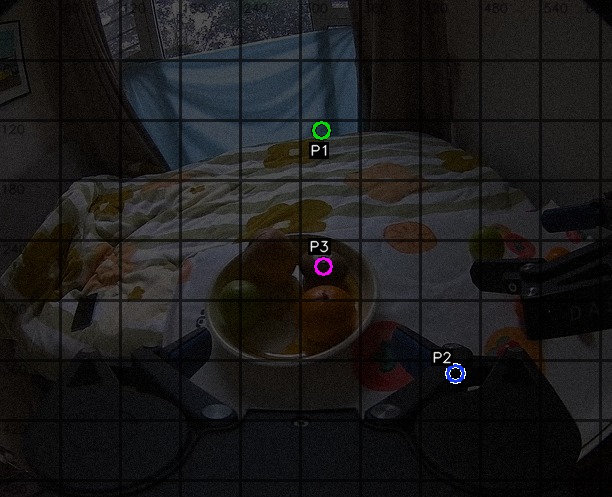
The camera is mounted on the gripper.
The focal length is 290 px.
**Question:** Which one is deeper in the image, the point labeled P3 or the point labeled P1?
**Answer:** the point labeled P1

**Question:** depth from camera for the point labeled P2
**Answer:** roughly 78 mm

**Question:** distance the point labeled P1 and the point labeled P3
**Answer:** roughly 1439 mm

